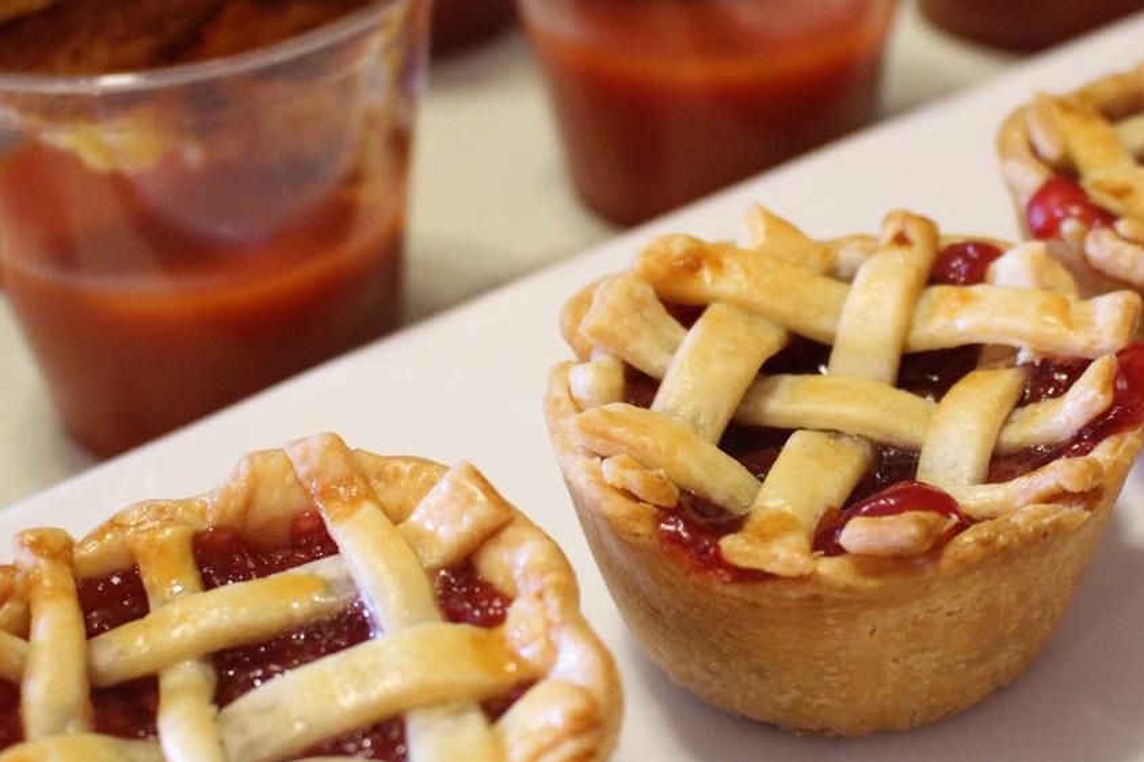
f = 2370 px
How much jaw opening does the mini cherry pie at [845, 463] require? 6.8 cm
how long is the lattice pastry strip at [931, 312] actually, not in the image 6.0 cm
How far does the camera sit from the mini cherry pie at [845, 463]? 27.6 cm
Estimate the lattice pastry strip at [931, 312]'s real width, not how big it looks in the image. 0.7 cm
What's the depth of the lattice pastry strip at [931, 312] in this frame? 29.2 cm
